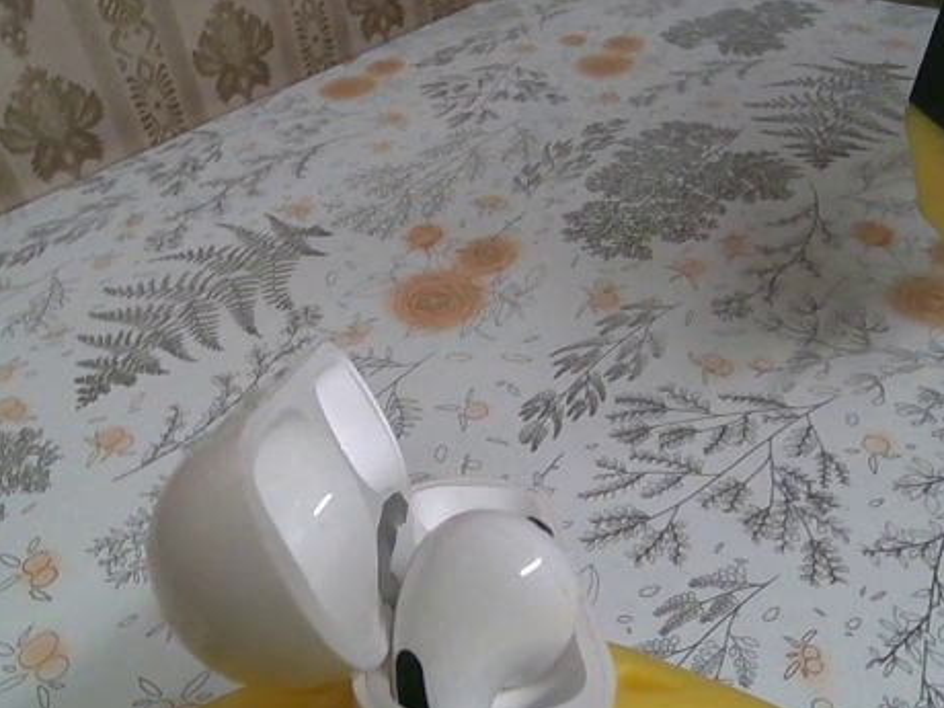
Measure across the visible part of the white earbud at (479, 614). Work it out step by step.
Actual span ≈ 1.5 cm
Endpoints: (395, 614), (577, 614)
Span in pixels = 577 - 395 = 182 px
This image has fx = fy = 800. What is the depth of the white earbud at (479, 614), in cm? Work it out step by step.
Distance from the camera = focal length · actual span / span in pixels = 800 · 1.5 / 182 = 6.6 cm
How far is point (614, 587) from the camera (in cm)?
25.6
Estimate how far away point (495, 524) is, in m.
0.07
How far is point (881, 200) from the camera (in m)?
0.41
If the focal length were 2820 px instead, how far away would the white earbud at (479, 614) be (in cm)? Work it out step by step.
Distance from the camera = focal length · actual span / span in pixels = 2820 · 1.5 / 182 = 23.2 cm
